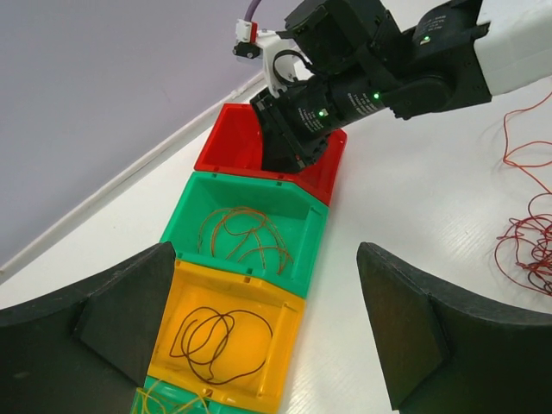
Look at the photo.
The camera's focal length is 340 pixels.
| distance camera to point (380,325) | 0.117 m |
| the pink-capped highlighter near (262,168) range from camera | no pink-capped highlighter in this image |
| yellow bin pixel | (242,279) |
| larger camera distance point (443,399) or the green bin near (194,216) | the green bin near (194,216) |
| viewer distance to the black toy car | can't see any black toy car |
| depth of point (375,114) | 0.516 m |
